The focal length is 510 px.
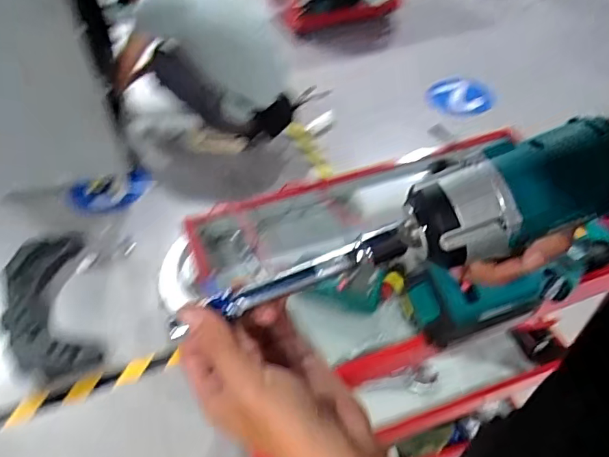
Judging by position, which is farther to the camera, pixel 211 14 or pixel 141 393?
pixel 211 14

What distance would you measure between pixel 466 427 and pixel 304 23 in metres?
1.755

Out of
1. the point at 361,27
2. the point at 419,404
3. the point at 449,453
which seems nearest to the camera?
the point at 419,404

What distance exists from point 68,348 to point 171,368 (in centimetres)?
28.7

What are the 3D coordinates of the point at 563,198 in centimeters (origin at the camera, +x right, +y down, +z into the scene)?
(13.7, -1.6, 26.8)

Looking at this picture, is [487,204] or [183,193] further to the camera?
[183,193]

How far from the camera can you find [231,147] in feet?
6.072

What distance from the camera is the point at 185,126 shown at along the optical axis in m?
2.237

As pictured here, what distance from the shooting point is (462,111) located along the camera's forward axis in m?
1.949

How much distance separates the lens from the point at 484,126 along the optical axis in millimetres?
2127

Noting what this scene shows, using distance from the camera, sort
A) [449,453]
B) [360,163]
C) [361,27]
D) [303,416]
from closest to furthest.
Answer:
[303,416], [449,453], [360,163], [361,27]

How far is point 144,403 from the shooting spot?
4.148ft

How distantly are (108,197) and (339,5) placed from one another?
1.243 meters

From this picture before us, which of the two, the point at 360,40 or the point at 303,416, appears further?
the point at 360,40

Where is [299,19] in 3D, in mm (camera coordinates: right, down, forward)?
(-22, -903, 2190)

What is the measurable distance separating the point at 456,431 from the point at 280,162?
3.827 ft

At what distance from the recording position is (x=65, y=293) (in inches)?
63.50

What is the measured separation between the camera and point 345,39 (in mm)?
2216

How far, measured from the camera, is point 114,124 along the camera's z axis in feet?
6.636

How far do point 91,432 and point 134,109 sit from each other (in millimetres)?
1259

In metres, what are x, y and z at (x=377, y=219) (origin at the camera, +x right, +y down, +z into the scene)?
(0.121, -0.014, 0.839)

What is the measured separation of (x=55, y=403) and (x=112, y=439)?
23.1 cm

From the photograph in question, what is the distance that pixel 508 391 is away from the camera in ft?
2.970
